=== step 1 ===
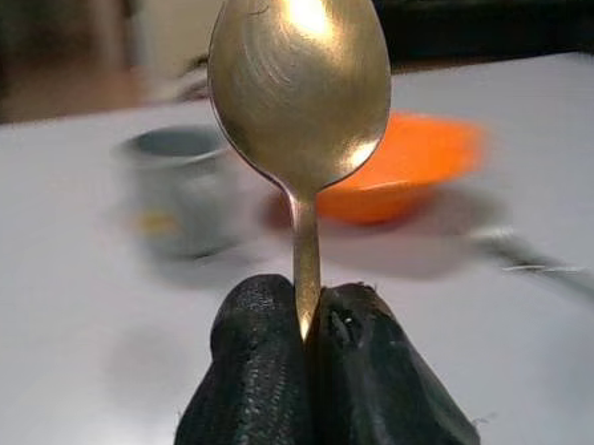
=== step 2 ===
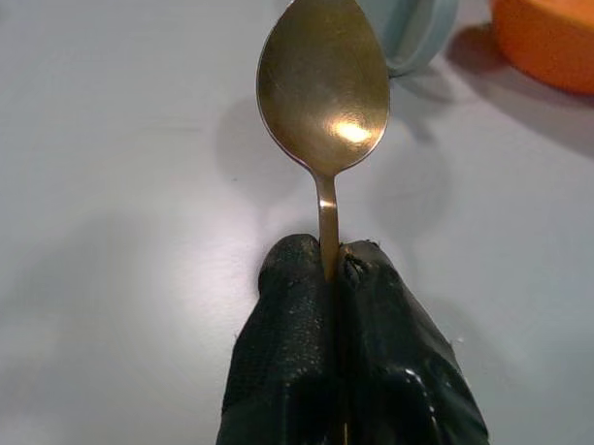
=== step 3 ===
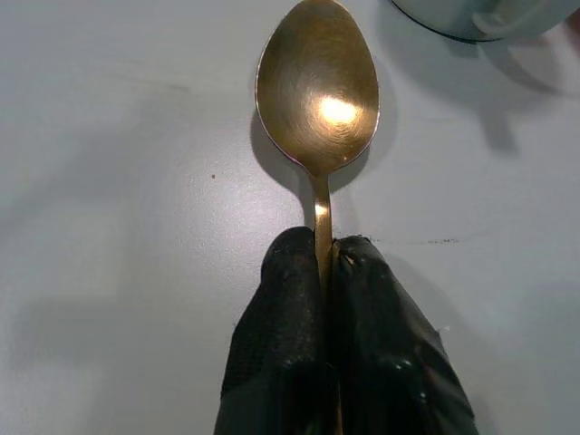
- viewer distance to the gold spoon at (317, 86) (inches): 4
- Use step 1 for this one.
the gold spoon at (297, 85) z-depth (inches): 5
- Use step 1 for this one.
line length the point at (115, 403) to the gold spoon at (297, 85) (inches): 9
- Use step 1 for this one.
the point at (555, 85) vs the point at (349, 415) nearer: point at (349, 415)
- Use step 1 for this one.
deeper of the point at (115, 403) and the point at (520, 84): point at (520, 84)
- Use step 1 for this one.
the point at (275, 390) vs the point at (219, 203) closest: point at (275, 390)
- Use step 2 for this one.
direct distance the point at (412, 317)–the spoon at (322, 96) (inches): 3
